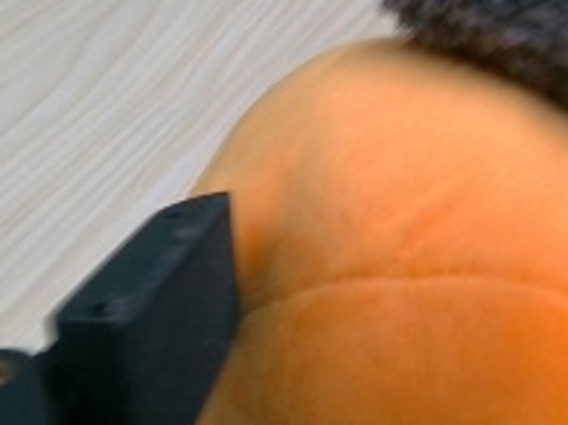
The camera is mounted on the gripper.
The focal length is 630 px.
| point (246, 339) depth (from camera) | 9.4 centimetres. |
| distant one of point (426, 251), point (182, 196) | Point (182, 196). |
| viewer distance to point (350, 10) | 33.0 centimetres. |
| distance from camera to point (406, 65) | 10.5 centimetres. |
